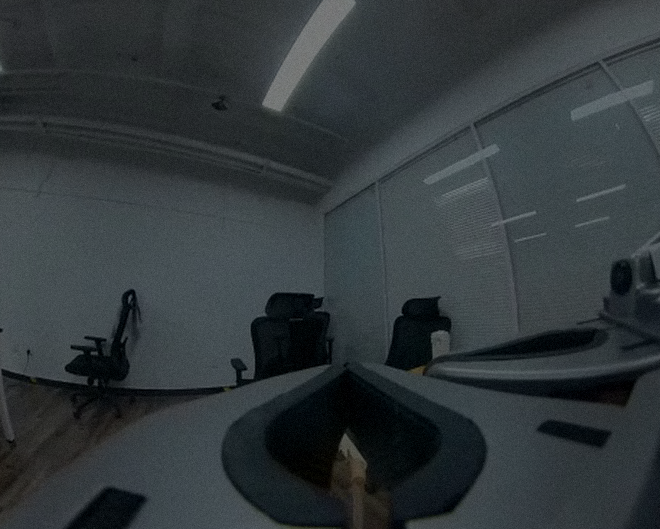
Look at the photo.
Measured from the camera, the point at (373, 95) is 2.29m away.
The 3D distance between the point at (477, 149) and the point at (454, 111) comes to 0.47m.
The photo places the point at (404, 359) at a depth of 1.44m.
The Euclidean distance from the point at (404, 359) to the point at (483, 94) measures 2.13m.
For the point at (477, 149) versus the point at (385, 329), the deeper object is the point at (385, 329).
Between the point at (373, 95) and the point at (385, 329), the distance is 2.77m.
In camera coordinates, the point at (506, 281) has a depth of 1.12m.
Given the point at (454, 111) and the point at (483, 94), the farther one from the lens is the point at (454, 111).
